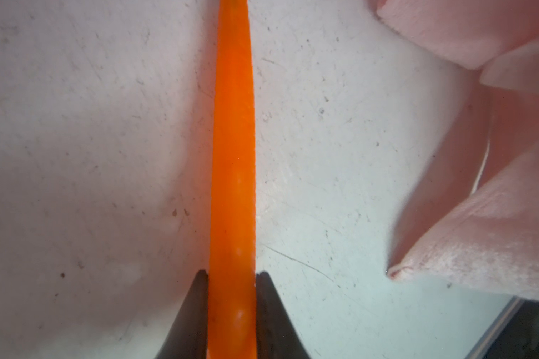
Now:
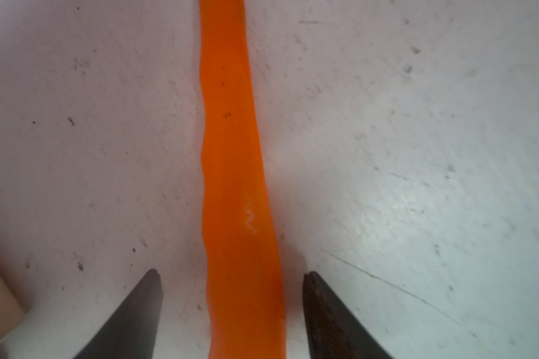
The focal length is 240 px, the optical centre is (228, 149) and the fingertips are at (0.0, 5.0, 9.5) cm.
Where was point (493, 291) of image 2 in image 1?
[349, 256]
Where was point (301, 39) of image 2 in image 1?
[262, 72]
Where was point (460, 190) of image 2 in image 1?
[339, 193]
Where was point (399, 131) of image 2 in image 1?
[314, 153]
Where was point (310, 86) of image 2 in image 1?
[265, 111]
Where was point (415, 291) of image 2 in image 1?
[314, 264]
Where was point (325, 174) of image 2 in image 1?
[268, 182]
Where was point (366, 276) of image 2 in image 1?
[287, 260]
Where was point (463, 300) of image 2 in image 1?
[336, 265]
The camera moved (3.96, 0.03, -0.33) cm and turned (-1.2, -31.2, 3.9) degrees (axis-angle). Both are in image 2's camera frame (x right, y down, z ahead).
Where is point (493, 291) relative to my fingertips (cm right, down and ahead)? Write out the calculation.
In image 1: (349, 256)
Lens distortion: small
Corrected for the turn = (349, 256) rotated by (1.2, 31.2, -3.9) degrees = (623, 301)
Parallax in x = 623 - 493 = 130 px
Pixels from centre = 623 - 228 = 395 px
Depth = (focal length · move right - pixels from centre · move ahead) / parallax = (240 · 3.96 - 395 · (-0.33)) / 130 = (950.4 - (-130.35)) / 130 = 1080.75 / 130 = 8.3 cm
Right of the camera ≈ 9.2 cm
Down from the camera ≈ 4.6 cm
From the fingertips = (right, down, depth) - fingertips = (9.2, 4.6, 8.3) - (0.0, 5.0, 9.5) = (9.2, -0.4, -1.2) cm
If I closed now, would that point be between the fingertips? no
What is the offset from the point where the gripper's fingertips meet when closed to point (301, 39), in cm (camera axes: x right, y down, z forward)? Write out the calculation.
In image 1: (262, 72)
Lens distortion: small
Corrected for the turn = (262, 72) rotated by (1.2, 31.2, -3.9) degrees = (417, 36)
Parallax in x = 417 - 301 = 116 px
Pixels from centre = 417 - 228 = 189 px
Depth = (focal length · move right - pixels from centre · move ahead) / parallax = (240 · 3.96 - 189 · (-0.33)) / 116 = (950.4 - (-62.37)) / 116 = 1012.77 / 116 = 8.7 cm
Right of the camera ≈ 2.6 cm
Down from the camera ≈ -3.7 cm
From the fingertips = (right, down, depth) - fingertips = (2.6, -3.7, 8.7) - (0.0, 5.0, 9.5) = (2.6, -8.7, -0.8) cm
If I closed now, would that point be between the fingertips? no
